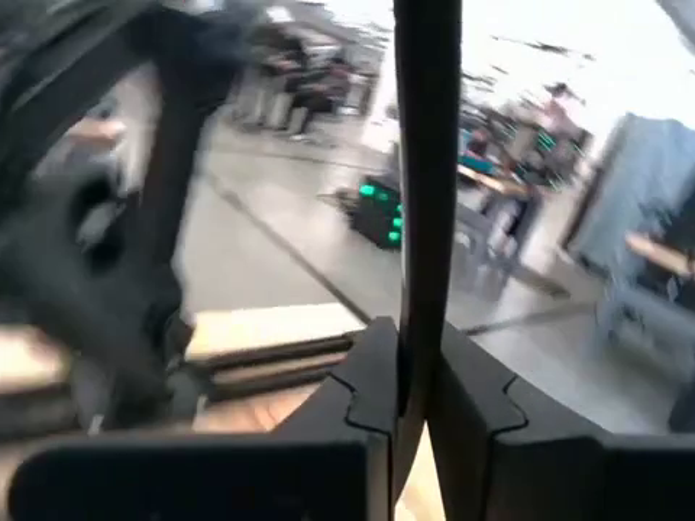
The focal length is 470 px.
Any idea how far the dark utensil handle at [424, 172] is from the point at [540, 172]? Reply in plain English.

Just about 3.87 meters.

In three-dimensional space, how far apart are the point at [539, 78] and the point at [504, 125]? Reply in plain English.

Just about 0.72 meters.

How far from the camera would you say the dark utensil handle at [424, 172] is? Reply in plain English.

It's about 0.07 meters away.

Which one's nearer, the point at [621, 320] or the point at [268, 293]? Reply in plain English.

The point at [268, 293] is nearer the lens.

